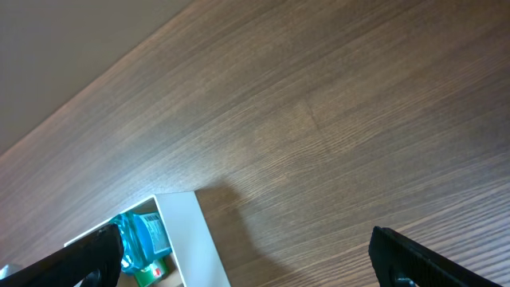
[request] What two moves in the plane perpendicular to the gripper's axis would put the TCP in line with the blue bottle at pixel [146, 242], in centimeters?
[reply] You'd move 14.2 centimeters to the left and 19.1 centimeters down.
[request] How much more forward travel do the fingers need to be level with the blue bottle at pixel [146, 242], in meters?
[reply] Something like 0.182 meters.
